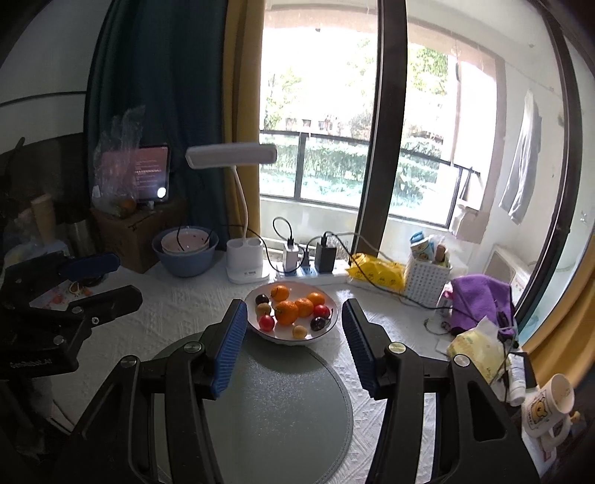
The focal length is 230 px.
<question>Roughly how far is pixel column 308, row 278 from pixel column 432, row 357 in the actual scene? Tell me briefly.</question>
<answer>They're about 325 mm apart.</answer>
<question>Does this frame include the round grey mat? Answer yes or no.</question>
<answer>yes</answer>
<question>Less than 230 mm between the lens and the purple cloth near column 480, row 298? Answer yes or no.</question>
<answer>no</answer>
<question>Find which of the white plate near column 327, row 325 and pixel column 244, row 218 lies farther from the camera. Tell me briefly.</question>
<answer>Pixel column 244, row 218 is more distant.</answer>
